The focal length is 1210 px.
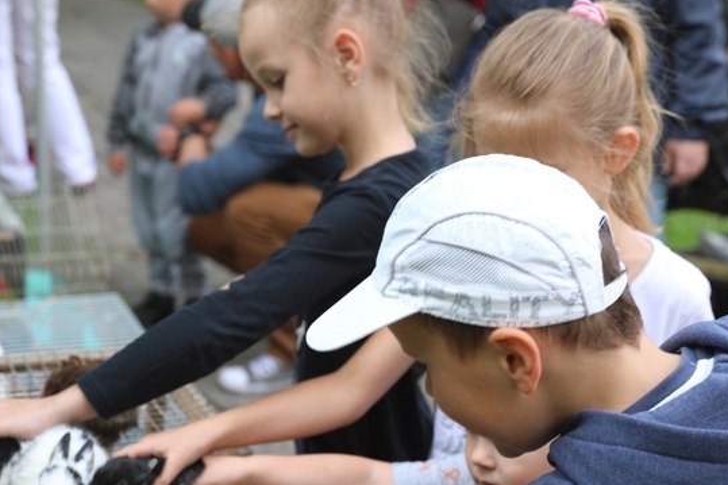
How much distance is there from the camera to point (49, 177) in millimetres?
4817

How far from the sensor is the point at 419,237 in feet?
4.07

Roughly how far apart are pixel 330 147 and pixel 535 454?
2.85 ft

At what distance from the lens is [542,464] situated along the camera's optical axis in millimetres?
1566

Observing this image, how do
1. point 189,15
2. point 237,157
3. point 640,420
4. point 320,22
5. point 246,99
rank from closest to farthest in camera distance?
1. point 640,420
2. point 320,22
3. point 189,15
4. point 237,157
5. point 246,99

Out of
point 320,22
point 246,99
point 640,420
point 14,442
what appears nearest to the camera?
point 640,420

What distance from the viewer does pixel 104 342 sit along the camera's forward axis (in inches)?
114

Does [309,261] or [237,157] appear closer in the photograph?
[309,261]

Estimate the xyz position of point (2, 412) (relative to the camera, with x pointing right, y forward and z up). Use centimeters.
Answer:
(-57, 189, -27)

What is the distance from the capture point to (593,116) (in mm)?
2046

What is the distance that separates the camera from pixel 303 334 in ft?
7.57

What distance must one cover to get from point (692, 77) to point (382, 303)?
9.06 feet

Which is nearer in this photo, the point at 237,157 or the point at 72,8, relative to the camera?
the point at 237,157

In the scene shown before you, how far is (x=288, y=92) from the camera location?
7.16ft

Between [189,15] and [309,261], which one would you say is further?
[189,15]

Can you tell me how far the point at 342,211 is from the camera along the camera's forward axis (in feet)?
6.83

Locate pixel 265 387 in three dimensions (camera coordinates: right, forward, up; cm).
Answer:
(-37, 446, -54)

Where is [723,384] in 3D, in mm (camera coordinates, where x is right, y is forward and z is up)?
(376, 1268, -148)

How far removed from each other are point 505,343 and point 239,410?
0.83m

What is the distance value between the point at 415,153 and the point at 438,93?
102cm

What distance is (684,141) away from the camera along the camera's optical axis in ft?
12.5

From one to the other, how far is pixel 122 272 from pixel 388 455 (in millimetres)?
3424

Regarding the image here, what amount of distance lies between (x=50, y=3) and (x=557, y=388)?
15.8ft
